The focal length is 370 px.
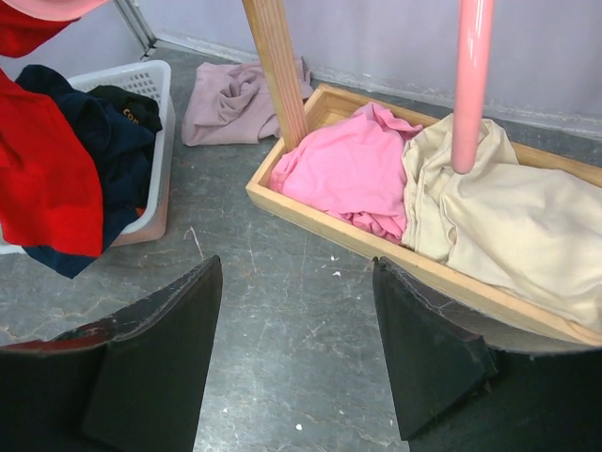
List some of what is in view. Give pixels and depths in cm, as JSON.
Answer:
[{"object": "basket", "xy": [141, 80], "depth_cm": 66.9}, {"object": "rack post", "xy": [275, 65], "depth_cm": 44.5}, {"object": "pink garment", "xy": [348, 169], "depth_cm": 54.3}]

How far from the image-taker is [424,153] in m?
0.531

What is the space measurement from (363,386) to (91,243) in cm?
39.6

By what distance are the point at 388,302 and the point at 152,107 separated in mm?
575

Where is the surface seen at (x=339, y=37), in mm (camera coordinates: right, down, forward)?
(65, -322, 619)

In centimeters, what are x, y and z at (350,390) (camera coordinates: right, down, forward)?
(6.2, 20.4, 45.8)

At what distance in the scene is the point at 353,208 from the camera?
20.15 inches

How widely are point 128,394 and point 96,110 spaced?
0.492 m

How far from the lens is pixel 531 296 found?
0.433m

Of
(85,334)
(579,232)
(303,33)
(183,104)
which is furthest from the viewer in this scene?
(183,104)

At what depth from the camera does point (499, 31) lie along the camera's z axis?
49.8 centimetres

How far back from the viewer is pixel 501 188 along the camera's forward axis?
472 mm

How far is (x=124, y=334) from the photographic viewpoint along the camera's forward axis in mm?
75

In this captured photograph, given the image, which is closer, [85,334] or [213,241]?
[85,334]

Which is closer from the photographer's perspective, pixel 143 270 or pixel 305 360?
pixel 305 360

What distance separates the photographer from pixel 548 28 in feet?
1.546

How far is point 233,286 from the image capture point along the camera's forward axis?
21.54 inches

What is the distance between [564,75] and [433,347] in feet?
1.975
